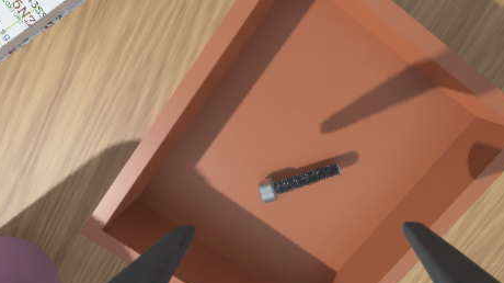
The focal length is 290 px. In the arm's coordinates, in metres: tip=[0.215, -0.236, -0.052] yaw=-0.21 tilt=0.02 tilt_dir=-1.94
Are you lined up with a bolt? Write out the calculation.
Bolt: pixel (294, 182)
Where the gripper would land: (297, 183)
Offset right in the image ≈ -0.001 m
Offset up in the image ≈ 0.000 m
Image right, in the arm's axes = (cos(yaw), sin(yaw)) = (cos(-0.21), sin(-0.21)) = (0.978, -0.208)
Image up, in the arm's axes = (-sin(yaw), cos(yaw)) = (0.208, 0.978)
Move = offset right × image right + offset up × image up = -0.001 × (0.978, -0.208) + 0.000 × (0.208, 0.978) = (-0.001, 0.000) m
Goal = tip + move = (0.215, -0.236) + (-0.001, 0.000) = (0.214, -0.236) m
Distance to move = √((-0.001)² + 0.000²) = 0.001 m
Lined up (within 0.02 m)? 0.001 < 0.02, so yes
